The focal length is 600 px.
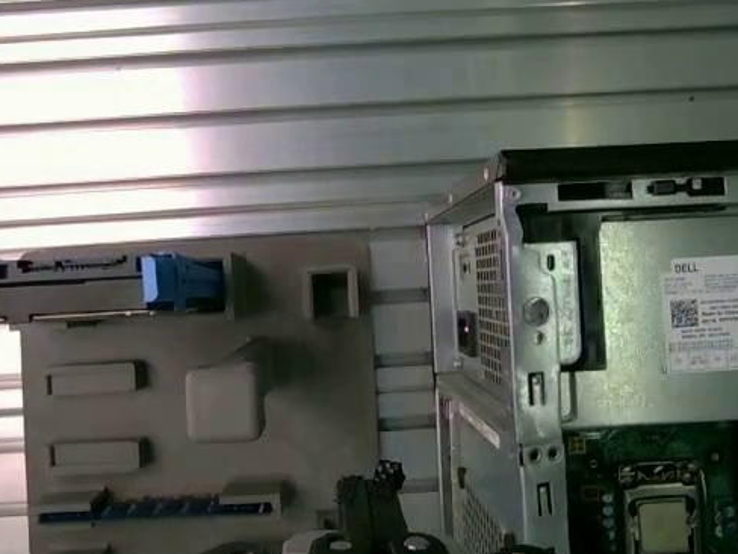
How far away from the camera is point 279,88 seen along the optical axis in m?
0.376

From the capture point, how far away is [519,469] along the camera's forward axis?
0.210 meters

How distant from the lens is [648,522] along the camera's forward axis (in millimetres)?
365

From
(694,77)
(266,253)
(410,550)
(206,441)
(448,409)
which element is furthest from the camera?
(694,77)

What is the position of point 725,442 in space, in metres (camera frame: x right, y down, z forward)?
(0.215, 0.100, 0.375)

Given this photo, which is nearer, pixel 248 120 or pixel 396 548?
pixel 396 548

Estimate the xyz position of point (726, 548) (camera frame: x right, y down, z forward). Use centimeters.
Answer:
(21.4, 16.3, 37.3)

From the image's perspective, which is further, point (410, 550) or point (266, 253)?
point (266, 253)

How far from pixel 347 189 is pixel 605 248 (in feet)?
0.616

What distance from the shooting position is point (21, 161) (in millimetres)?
365

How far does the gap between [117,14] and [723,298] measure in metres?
0.369

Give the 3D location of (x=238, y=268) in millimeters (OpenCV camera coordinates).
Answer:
(-77, -5, 347)

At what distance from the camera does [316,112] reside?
37.8cm

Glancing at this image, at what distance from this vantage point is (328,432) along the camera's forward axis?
1.212ft

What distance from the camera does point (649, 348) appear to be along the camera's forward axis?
0.227 metres

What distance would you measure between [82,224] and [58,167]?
0.132 ft

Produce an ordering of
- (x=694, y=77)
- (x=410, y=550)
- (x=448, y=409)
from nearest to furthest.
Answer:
(x=410, y=550) < (x=448, y=409) < (x=694, y=77)

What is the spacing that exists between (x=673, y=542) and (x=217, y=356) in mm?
294

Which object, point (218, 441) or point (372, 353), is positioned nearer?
point (218, 441)

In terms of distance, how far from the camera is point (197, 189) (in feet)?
1.220

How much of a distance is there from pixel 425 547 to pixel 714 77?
39.6cm

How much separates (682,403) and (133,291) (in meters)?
0.207

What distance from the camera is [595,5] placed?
1.284 ft
